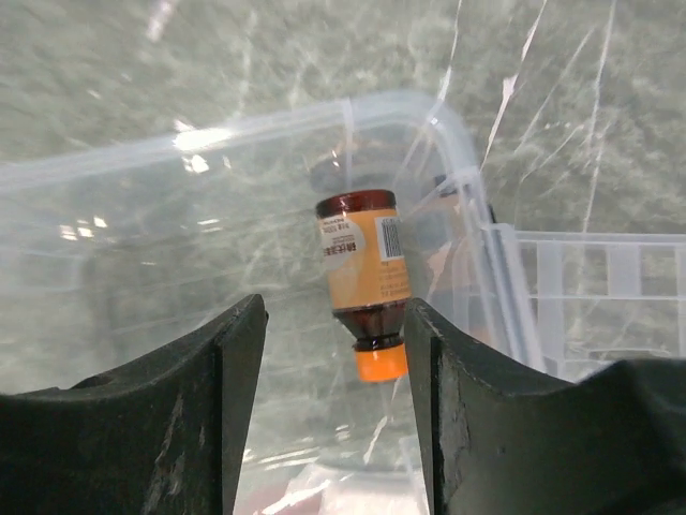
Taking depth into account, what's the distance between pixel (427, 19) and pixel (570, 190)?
5.6in
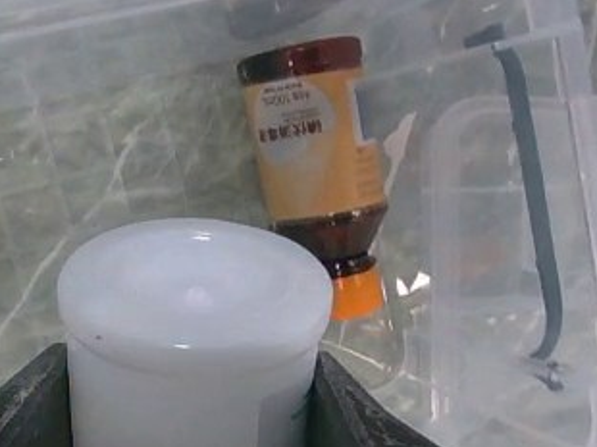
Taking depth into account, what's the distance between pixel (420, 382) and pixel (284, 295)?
8.9in
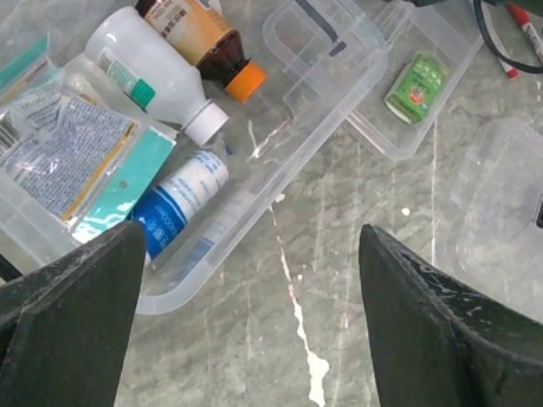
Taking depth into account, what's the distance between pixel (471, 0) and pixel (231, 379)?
16.8in
